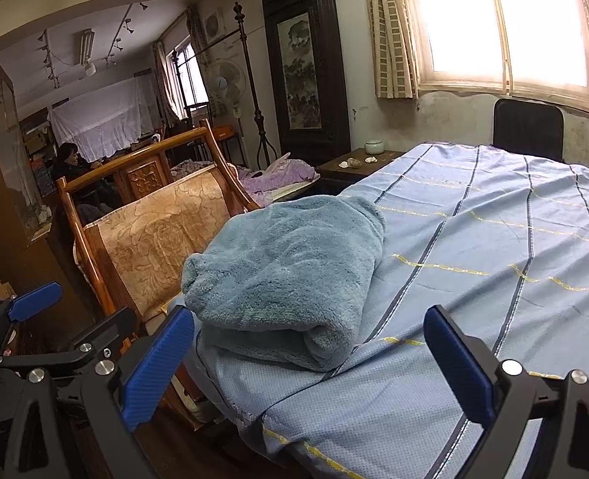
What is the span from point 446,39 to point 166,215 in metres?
1.731

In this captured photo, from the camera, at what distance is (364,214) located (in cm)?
38.1

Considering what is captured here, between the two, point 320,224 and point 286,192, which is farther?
point 286,192

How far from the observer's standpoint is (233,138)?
2.753 m

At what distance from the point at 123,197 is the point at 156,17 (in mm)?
3207

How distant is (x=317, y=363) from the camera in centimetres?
23.3

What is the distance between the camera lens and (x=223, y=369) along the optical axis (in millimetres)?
266

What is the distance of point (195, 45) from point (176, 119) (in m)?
1.499

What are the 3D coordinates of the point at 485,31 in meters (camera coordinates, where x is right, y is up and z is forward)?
(1.036, 1.137, 0.943)

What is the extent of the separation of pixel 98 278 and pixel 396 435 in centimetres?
75.5

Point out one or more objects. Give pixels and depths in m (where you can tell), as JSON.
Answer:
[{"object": "black chair", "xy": [529, 128], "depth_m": 1.000}, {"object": "person", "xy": [68, 160]}]

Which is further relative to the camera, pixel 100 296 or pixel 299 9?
pixel 299 9

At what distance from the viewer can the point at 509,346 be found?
206mm

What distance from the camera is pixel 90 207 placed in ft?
6.624

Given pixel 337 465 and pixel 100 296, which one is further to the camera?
pixel 100 296

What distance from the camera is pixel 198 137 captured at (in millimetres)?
880

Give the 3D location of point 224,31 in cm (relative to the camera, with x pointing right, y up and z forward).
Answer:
(-75.3, 212.1, 223.6)

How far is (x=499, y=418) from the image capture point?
4.5 centimetres
